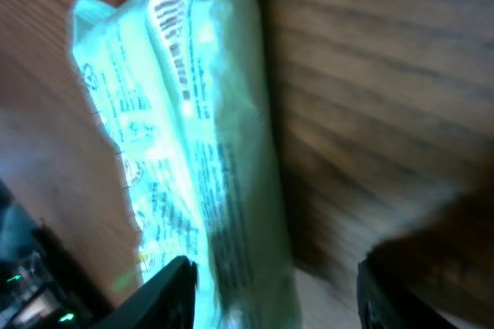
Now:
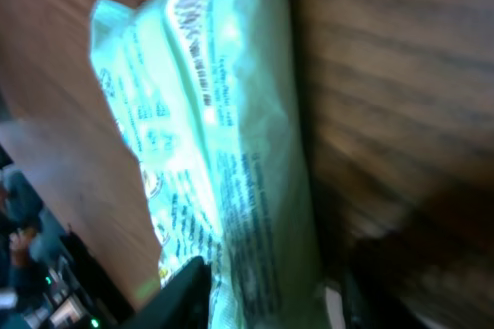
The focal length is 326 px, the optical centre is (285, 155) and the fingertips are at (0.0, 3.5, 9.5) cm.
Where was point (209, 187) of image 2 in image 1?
[187, 175]
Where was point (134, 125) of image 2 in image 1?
[116, 117]
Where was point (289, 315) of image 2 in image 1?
[259, 289]
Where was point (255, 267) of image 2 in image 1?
[229, 245]
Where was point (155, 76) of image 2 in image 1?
[137, 72]
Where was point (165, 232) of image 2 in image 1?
[145, 218]
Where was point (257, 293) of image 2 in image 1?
[231, 269]
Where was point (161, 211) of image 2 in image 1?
[141, 198]
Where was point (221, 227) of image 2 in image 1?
[198, 211]
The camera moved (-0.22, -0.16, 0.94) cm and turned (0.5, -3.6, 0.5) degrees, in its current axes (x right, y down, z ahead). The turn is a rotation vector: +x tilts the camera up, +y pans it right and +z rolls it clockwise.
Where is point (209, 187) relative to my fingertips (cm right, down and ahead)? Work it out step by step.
Same point in image 1: (187, 175)
Lens distortion: small, but the parallax is too slight for a reliable depth
Depth: about 8.0 cm
Right of the camera = (x - centre x) * depth / focal length = (209 - 285) * 8.0 / 326 = -1.9 cm
Down from the camera = (y - centre y) * depth / focal length = (187 - 155) * 8.0 / 326 = 0.8 cm
From the fingertips = (right, down, depth) - fingertips = (-1.9, 0.8, 8.0) - (0.0, 3.5, 9.5) = (-1.9, -2.7, -1.5) cm
Between the fingers? no
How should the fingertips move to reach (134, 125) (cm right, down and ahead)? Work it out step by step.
Same point in image 1: (116, 117)
Lens distortion: small
Corrected for the turn = (116, 117) rotated by (-0.5, 3.6, -0.5) degrees = (141, 122)
Shift in x = 141 - 134 = 7 px, too small to triangulate
Depth: about 9.6 cm
Right of the camera = (x - centre x) * depth / focal length = (134 - 285) * 9.6 / 326 = -4.4 cm
Down from the camera = (y - centre y) * depth / focal length = (125 - 155) * 9.6 / 326 = -0.9 cm
From the fingertips = (right, down, depth) - fingertips = (-4.4, -0.9, 9.6) - (0.0, 3.5, 9.5) = (-4.4, -4.4, 0.1) cm
Between the fingers? no
